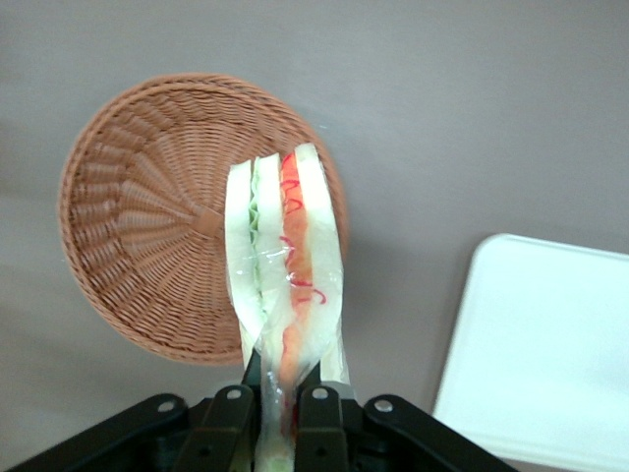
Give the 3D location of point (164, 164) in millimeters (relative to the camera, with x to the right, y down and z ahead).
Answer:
(-165, -83, 412)

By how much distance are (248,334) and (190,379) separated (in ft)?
1.21

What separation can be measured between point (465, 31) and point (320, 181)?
31.1 cm

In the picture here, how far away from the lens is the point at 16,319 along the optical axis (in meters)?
0.47

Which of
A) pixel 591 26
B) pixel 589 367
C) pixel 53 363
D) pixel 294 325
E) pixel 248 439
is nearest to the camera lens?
pixel 248 439

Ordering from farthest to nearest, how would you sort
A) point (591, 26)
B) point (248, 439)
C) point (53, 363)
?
point (53, 363) → point (591, 26) → point (248, 439)

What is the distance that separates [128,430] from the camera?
98 mm

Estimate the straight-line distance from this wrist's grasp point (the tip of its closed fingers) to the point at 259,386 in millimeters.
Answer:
38

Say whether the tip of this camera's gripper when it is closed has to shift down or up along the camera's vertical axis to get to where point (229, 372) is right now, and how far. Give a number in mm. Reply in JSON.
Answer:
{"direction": "down", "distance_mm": 108}

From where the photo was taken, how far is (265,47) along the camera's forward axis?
39.9 centimetres

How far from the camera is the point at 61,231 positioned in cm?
39.0

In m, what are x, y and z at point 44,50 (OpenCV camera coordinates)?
(-0.294, -0.205, 0.410)

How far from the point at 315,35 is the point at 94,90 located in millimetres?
248

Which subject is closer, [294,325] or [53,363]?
[294,325]

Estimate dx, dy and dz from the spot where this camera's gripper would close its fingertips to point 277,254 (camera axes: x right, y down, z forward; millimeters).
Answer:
(-5, -47, 3)

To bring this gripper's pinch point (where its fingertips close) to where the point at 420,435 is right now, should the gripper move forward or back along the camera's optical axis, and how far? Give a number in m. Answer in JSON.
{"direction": "back", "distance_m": 0.068}

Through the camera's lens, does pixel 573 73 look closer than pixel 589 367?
Yes

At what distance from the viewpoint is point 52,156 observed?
1.410ft

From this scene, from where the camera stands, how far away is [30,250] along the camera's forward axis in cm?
45.1

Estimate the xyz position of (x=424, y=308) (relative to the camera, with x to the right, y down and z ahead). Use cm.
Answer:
(12.4, 7.8, 44.1)

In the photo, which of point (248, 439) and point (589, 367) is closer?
point (248, 439)

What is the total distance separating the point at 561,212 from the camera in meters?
0.41

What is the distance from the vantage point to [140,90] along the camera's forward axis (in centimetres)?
35.8

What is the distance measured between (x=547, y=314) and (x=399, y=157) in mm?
247

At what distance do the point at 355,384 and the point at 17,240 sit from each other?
43.9cm

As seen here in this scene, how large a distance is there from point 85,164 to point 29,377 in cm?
29.9

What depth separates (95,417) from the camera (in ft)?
1.60
